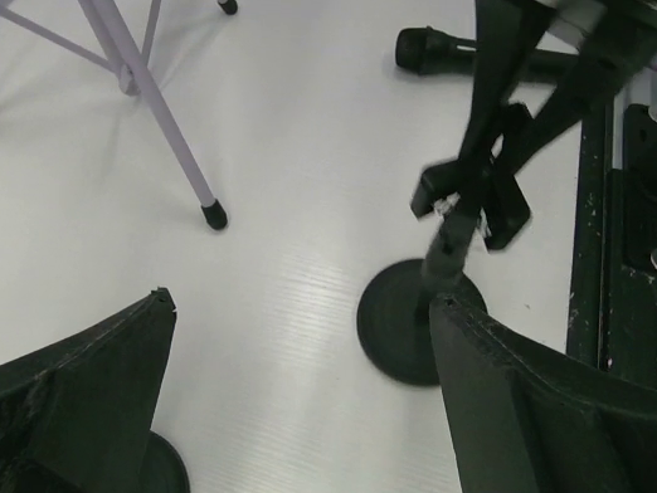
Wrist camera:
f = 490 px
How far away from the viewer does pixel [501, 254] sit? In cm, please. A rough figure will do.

46 cm

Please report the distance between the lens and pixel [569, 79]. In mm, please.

187 mm

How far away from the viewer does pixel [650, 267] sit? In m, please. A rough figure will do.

0.45 m

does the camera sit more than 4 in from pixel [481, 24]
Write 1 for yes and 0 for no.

1

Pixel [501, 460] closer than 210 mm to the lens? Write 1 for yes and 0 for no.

1

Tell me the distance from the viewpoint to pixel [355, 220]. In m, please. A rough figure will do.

0.48 m

